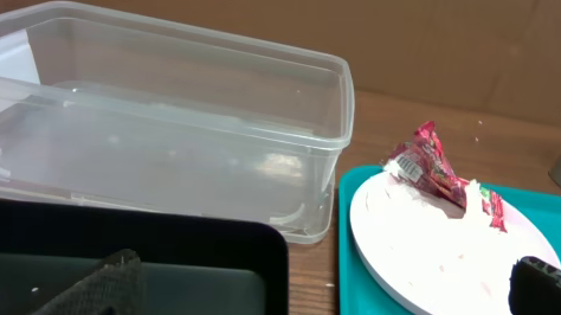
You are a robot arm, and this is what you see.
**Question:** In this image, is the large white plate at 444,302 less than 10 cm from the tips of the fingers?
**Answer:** No

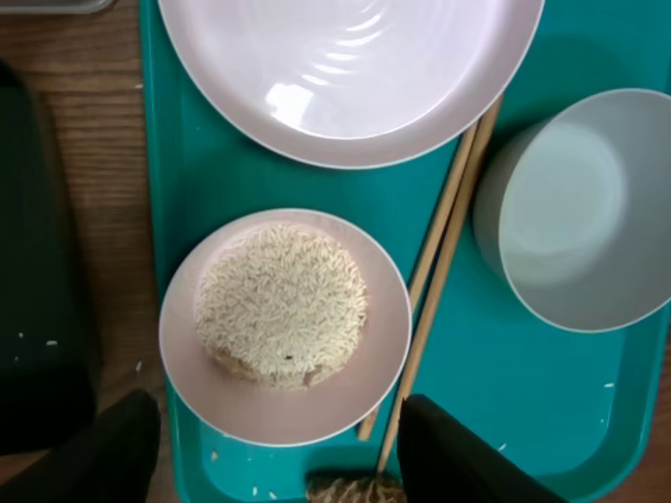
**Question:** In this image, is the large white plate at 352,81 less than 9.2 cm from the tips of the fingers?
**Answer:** No

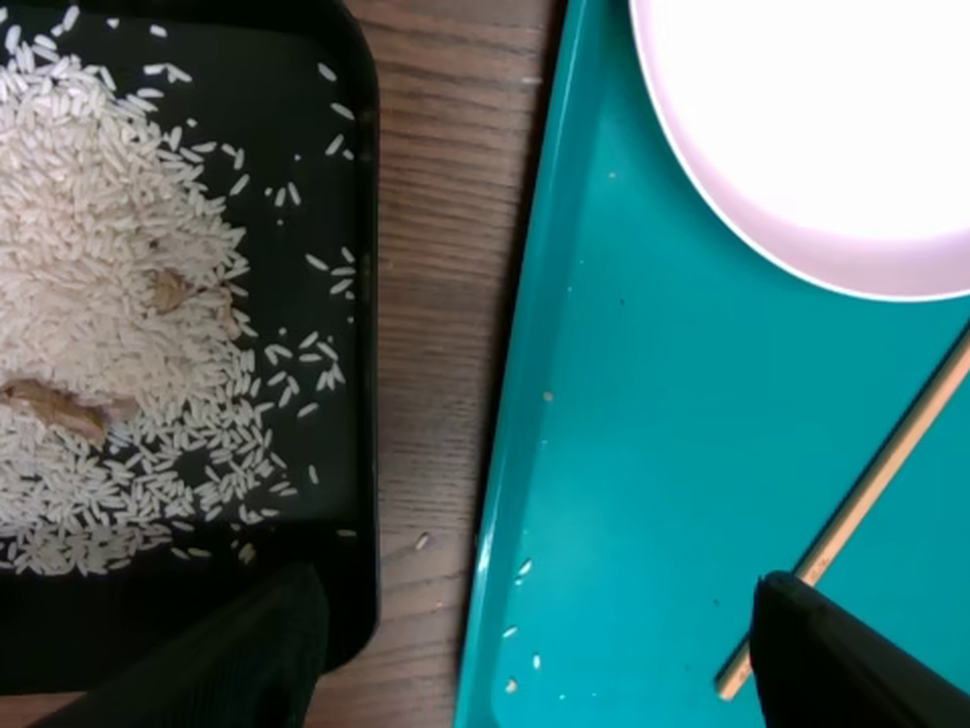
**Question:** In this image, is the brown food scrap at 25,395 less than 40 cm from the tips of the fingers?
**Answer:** Yes

